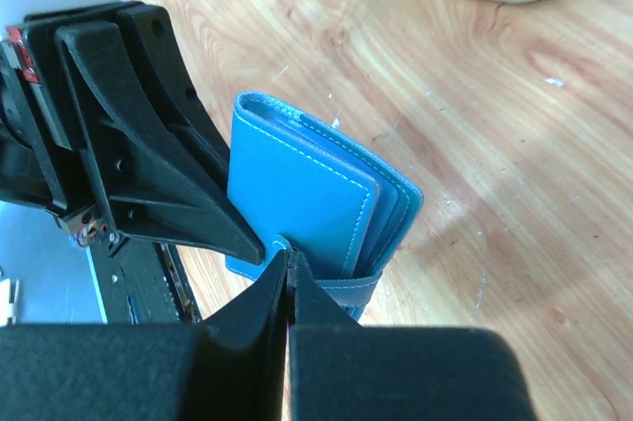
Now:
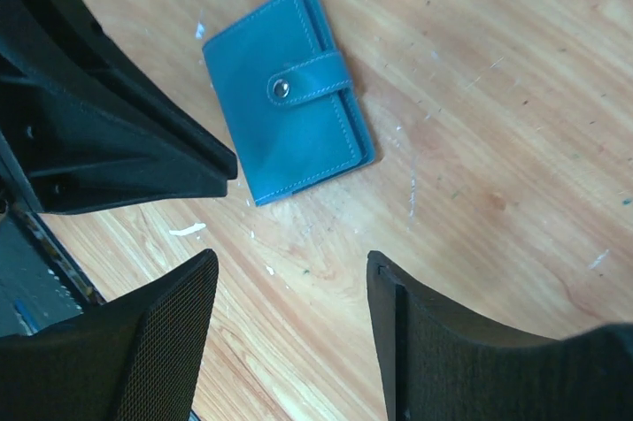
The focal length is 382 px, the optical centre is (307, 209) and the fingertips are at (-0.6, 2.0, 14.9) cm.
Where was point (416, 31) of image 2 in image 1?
[508, 160]
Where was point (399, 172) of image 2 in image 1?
[473, 268]
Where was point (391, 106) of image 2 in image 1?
[476, 214]
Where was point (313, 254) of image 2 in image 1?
[384, 320]
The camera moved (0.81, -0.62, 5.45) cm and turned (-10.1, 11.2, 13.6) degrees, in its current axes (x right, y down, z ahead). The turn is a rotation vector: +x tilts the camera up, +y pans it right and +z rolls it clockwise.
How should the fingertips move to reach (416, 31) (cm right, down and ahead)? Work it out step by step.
Match in image 1: (508, 160)
Lens distortion: small
Corrected for the turn = (508, 160) rotated by (10.1, -11.2, -13.6) degrees = (404, 59)
Disparity in y = 59 - 31 = 28 px
Pixels from centre = 59 - 209 = -150 px
Depth = (focal length * move down - pixels from centre * move ahead) / disparity = (382 * (-0.62) - (-150) * 5.45) / 28 = (-236.84 - (-817.5)) / 28 = 580.66 / 28 = 20.7 cm
Right of the camera = (x - centre x) * depth / focal length = (416 - 307) * 20.7 / 382 = 5.9 cm
Down from the camera = (y - centre y) * depth / focal length = (31 - 209) * 20.7 / 382 = -9.6 cm
From the fingertips = (right, down, depth) - fingertips = (5.9, -9.6, 20.7) - (-0.6, 2.0, 14.9) = (6.5, -11.6, 5.8) cm
Would closing now pinch that exact spot? no
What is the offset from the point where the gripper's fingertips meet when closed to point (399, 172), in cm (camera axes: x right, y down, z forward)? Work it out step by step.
Match in image 1: (473, 268)
Lens distortion: small
Corrected for the turn = (473, 268) rotated by (10.1, -11.2, -13.6) degrees = (391, 170)
Disparity in x = 391 - 399 = -8 px, too small to triangulate
Estimated depth: about 21.0 cm
Right of the camera = (x - centre x) * depth / focal length = (399 - 307) * 21.0 / 382 = 5.1 cm
Down from the camera = (y - centre y) * depth / focal length = (172 - 209) * 21.0 / 382 = -2.0 cm
From the fingertips = (right, down, depth) - fingertips = (5.1, -2.0, 21.0) - (-0.6, 2.0, 14.9) = (5.7, -4.0, 6.1) cm
Would closing now pinch that exact spot? no
